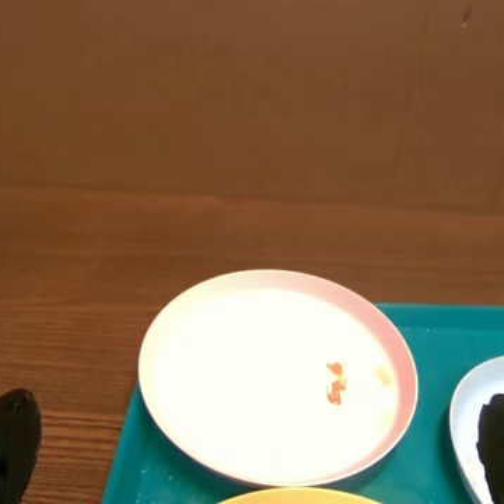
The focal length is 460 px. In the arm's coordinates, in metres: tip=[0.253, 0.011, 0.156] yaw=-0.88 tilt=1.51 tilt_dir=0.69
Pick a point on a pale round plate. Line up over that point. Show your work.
Pale round plate: pixel (269, 338)
Spot straight below the gripper: below the image
Gap right in the image ≈ 0.016 m
Gap up in the image ≈ 0.208 m
Image right, in the arm's axes = (cos(yaw), sin(yaw)) = (cos(-0.88), sin(-0.88)) = (0.637, -0.771)
Image up, in the arm's axes = (-sin(yaw), cos(yaw)) = (0.771, 0.637)
Move = gap right × image right + gap up × image up = 0.016 × (0.637, -0.771) + 0.208 × (0.771, 0.637) = (0.171, 0.120) m
Target = tip + move = (0.253, 0.011) + (0.171, 0.120) = (0.424, 0.131) m
Distance to move = √(0.171² + 0.120²) = 0.209 m
Lined up before the move (within 0.02 m)? 0.209 ≥ 0.02, so no
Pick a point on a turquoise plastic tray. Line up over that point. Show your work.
Turquoise plastic tray: pixel (457, 335)
Spot straight below the gripper: below the image
Gap right in the image ≈ 0.178 m
Gap up in the image ≈ 0.236 m
Image right, in the arm's axes = (cos(yaw), sin(yaw)) = (cos(-0.88), sin(-0.88)) = (0.637, -0.771)
Image up, in the arm's axes = (-sin(yaw), cos(yaw)) = (0.771, 0.637)
Move = gap right × image right + gap up × image up = 0.178 × (0.637, -0.771) + 0.236 × (0.771, 0.637) = (0.295, 0.013) m
Target = tip + move = (0.253, 0.011) + (0.295, 0.013) = (0.548, 0.024) m
Distance to move = √(0.295² + 0.013²) = 0.295 m
Lined up before the move (within 0.02 m)? 0.295 ≥ 0.02, so no
